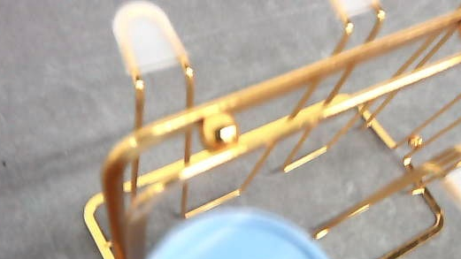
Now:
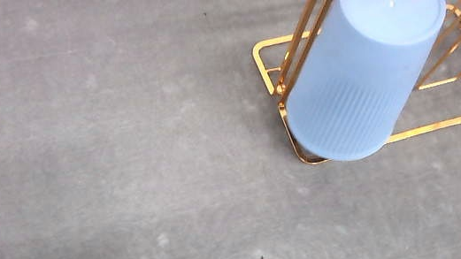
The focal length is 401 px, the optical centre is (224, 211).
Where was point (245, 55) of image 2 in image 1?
[73, 222]
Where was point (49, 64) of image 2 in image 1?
out of view
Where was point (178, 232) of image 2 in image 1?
out of view
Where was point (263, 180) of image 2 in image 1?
out of view
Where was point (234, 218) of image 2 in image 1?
out of view
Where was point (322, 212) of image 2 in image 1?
out of view
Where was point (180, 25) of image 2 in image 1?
out of view
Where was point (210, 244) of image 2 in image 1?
out of view
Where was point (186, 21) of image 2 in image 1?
out of view
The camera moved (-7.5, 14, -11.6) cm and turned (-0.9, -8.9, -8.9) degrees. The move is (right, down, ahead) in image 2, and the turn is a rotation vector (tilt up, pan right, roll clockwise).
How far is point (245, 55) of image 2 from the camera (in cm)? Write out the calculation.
In image 1: (73, 222)
Lens distortion: small
With the camera's turn undone = (73, 222) rotated by (0.9, 8.9, 8.9) degrees = (141, 198)
Disparity in y = 198 − 55 = 143 px
Pixels from centre = 198 − 211 = -13 px
Depth = (focal length × move down − pixels from centre × move ahead) / disparity = (401 × 14 − (-13) × (-11.6)) / 143 = (5614 − 150.8) / 143 = 5463.2 / 143 = 38.2 cm
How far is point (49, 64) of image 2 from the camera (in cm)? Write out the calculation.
In image 1: out of view, so can't triangulate
Depth by eye ≈ 35.8 cm
